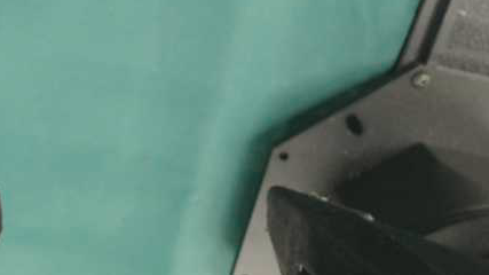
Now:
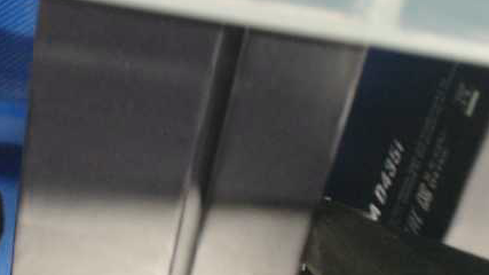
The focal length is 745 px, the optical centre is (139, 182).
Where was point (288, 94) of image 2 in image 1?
out of view
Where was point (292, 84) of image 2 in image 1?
out of view
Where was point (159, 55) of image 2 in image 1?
out of view
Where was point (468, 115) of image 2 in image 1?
out of view
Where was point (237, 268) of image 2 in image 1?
out of view
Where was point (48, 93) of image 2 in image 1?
out of view
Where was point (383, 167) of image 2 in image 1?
out of view
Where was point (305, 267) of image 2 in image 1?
on the gripper
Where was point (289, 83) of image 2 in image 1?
out of view
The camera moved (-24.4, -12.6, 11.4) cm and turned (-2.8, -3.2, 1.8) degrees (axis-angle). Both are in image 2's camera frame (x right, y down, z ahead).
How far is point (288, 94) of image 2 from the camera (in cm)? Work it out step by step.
Match in image 1: out of view, so can't triangulate
Depth ≈ 12.4 cm
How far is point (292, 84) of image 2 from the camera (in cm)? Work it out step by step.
Match in image 1: out of view, so can't triangulate
Depth ≈ 12.3 cm
